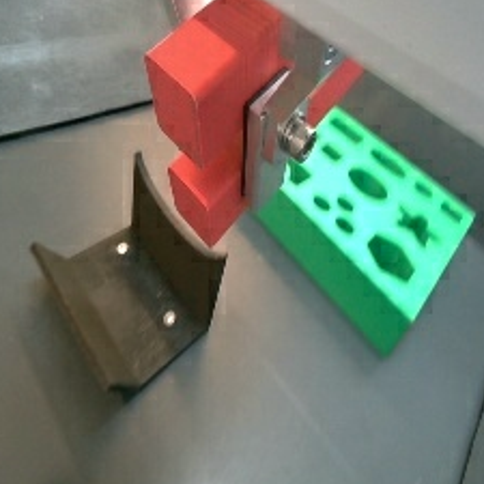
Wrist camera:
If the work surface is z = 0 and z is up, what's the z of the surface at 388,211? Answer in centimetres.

About 5 centimeters.

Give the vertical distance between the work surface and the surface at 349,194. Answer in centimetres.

About 5 centimeters.

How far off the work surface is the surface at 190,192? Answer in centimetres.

About 17 centimeters.

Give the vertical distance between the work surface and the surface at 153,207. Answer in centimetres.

About 5 centimeters.

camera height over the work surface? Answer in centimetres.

About 26 centimeters.

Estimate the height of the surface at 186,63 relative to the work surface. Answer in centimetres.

About 21 centimeters.

